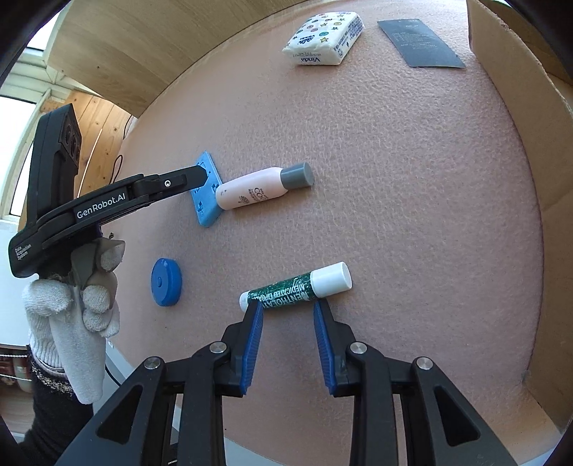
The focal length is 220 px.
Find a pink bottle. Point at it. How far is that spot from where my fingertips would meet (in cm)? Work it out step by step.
Where the fingertips would meet: pixel (289, 309), depth ≈ 12.9 cm
Pink bottle: pixel (267, 183), depth ≈ 13.7 cm
Ahead = object depth - fingertip depth = 13.7 - 12.9 = 0.8 cm
Right of the fingertips ≈ -1.4 cm
Down from the fingertips ≈ -7.8 cm
Total distance = √(ahead² + right² + down²) = √(0.8² + (-1.4)² + (-7.8)²) = 8.0 cm
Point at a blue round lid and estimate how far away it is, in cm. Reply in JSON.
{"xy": [165, 274], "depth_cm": 19.4}
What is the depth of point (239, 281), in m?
0.160
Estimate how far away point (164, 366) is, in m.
0.065
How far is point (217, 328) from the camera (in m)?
0.167
